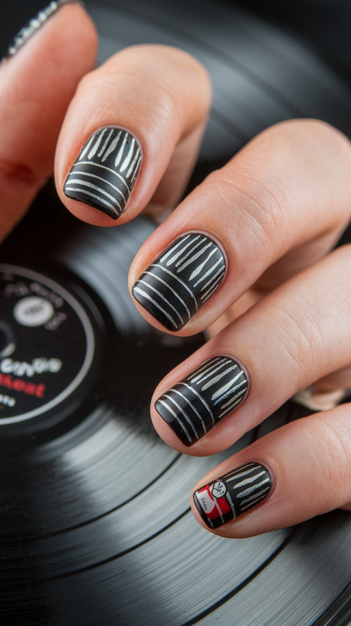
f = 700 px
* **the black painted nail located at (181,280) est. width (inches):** 0.3
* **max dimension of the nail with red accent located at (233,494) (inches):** 0.4
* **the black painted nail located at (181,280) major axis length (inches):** 0.5
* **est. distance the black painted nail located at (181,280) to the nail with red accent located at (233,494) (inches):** 1.2
